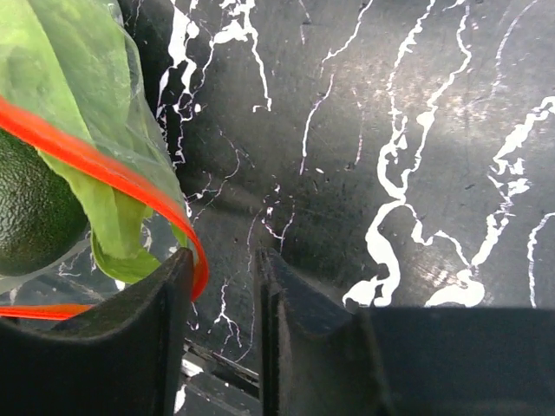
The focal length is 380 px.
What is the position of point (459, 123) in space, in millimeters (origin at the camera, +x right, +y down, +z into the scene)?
(87, -41, 190)

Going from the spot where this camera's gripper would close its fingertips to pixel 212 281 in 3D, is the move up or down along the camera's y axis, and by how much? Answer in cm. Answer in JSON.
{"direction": "down", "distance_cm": 2.7}

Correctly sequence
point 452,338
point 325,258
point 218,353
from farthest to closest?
point 218,353 > point 325,258 > point 452,338

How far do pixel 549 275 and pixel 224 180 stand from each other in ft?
0.563

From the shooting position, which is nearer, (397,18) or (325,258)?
(397,18)

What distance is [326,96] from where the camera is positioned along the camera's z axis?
0.658 ft

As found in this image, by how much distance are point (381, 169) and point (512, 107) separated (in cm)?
6.4

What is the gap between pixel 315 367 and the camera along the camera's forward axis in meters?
0.050

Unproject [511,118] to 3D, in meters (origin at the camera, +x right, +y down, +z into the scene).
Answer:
(0.108, -0.042, 0.184)

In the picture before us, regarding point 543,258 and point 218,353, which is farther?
point 218,353

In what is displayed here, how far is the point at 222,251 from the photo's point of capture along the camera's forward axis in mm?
228

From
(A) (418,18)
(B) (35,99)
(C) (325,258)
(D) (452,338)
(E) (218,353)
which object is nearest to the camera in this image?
(D) (452,338)

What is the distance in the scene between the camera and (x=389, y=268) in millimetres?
208

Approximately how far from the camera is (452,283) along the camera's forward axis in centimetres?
20.2

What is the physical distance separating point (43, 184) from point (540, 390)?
17.4 cm

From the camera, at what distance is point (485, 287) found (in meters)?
0.199

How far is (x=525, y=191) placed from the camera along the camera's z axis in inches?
7.41

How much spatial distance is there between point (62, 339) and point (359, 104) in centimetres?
18.4

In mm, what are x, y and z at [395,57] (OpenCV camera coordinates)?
(58, -74, 191)

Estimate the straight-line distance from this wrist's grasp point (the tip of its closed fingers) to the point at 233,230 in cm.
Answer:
7.7

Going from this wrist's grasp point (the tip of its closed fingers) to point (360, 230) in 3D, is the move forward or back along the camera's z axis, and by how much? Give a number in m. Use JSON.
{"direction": "forward", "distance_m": 0.060}

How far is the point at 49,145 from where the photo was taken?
0.377 ft

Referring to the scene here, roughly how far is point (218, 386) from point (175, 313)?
17.1 cm

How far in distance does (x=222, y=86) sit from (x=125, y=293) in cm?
15.0

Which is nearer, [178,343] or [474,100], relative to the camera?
[178,343]

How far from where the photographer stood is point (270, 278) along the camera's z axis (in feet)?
0.346

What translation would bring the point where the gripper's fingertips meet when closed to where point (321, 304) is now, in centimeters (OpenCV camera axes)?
(3.2, 0.4, -5.9)
